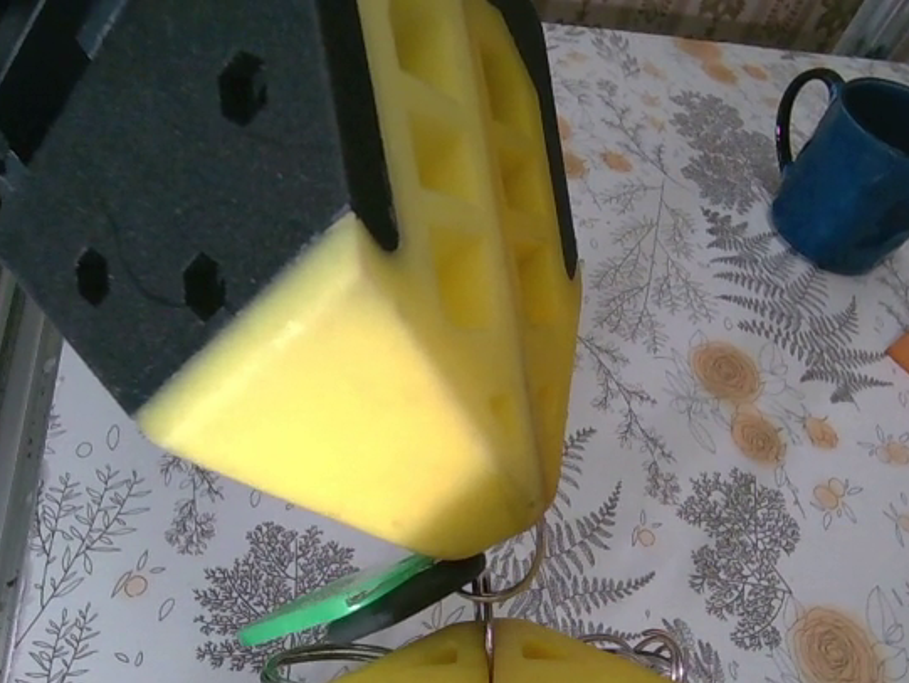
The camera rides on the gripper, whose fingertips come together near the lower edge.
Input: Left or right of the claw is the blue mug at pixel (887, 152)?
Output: Right
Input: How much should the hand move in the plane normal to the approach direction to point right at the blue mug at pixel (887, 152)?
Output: Right: 0.220 meters / up: 0.046 meters
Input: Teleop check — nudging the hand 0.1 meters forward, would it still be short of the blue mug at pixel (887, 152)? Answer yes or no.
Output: Yes
